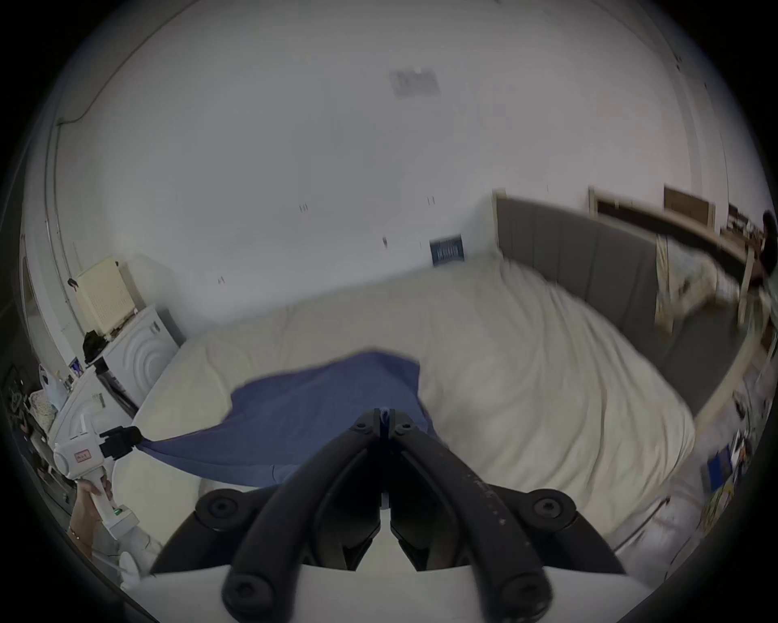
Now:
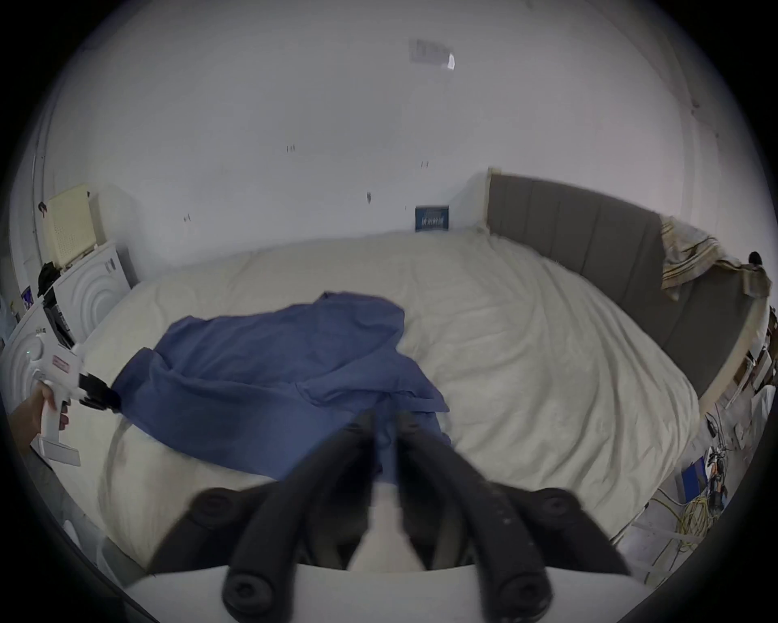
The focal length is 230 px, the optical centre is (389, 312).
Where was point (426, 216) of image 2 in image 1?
[441, 248]
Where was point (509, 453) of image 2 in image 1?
[498, 479]
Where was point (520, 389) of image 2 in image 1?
[513, 428]
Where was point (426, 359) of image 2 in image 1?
[439, 410]
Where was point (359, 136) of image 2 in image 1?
[365, 184]
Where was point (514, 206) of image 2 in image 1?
[520, 231]
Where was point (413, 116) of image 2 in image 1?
[412, 154]
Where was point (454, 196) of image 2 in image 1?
[465, 224]
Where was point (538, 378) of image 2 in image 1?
[530, 417]
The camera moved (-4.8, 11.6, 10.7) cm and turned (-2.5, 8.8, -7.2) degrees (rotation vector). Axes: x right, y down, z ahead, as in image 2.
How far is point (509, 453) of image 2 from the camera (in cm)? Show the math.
Same point in image 1: (498, 479)
Lens distortion: too large to triangulate
Estimated depth ≈ 23.0 cm
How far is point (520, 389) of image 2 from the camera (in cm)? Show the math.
Same point in image 1: (513, 428)
Lens distortion: too large to triangulate
Estimated depth ≈ 30.6 cm
